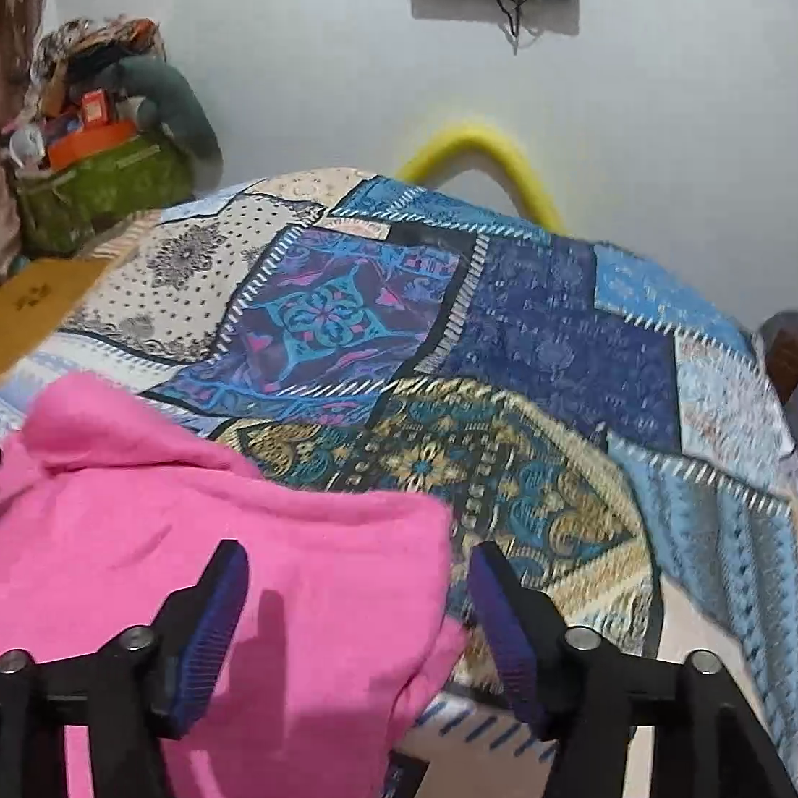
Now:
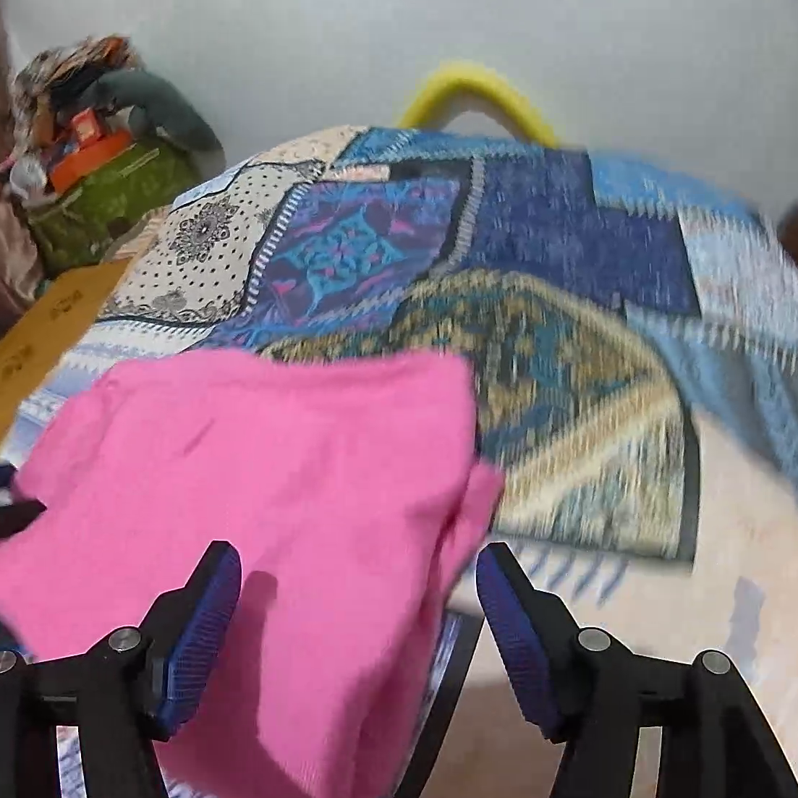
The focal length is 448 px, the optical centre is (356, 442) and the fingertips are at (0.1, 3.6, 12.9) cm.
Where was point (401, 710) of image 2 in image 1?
out of view
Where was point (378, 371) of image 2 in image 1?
[355, 508]
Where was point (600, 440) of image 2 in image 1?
[569, 602]
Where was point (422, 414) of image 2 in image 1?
[395, 569]
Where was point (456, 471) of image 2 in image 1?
[422, 641]
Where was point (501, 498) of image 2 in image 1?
[459, 660]
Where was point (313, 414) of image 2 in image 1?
[282, 544]
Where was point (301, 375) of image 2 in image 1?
[275, 494]
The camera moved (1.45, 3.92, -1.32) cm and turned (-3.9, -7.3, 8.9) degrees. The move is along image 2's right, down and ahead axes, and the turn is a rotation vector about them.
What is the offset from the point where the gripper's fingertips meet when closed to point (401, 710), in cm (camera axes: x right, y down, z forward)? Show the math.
Match in image 1: out of view, so can't triangulate
Depth ≈ 11.9 cm
Right of the camera ≈ 1.4 cm
Down from the camera ≈ 8.2 cm
Offset = (right, down, depth) - fingertips = (1.4, 8.2, 11.9) - (0.1, 3.6, 12.9) = (1.3, 4.6, -1.0) cm
Between the fingers? no
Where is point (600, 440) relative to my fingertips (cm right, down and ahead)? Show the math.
Match in image 1: (569, 602)
Lens distortion: too large to triangulate
Depth ≈ 15.8 cm
Right of the camera ≈ 9.7 cm
Down from the camera ≈ -0.1 cm
Offset = (right, down, depth) - fingertips = (9.7, -0.1, 15.8) - (0.1, 3.6, 12.9) = (9.6, -3.7, 2.9) cm
Between the fingers? no
